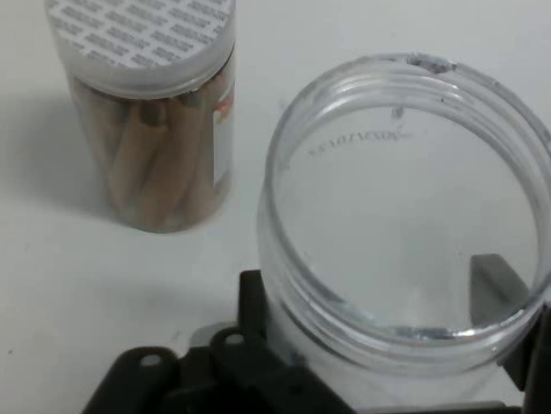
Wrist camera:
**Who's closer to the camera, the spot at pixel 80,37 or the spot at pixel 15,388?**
The spot at pixel 80,37, it seems.

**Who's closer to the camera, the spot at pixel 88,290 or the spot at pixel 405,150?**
The spot at pixel 405,150, it seems.

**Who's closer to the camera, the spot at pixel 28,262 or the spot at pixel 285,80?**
The spot at pixel 28,262, it seems.

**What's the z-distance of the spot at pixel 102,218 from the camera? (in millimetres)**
That's 330 mm.

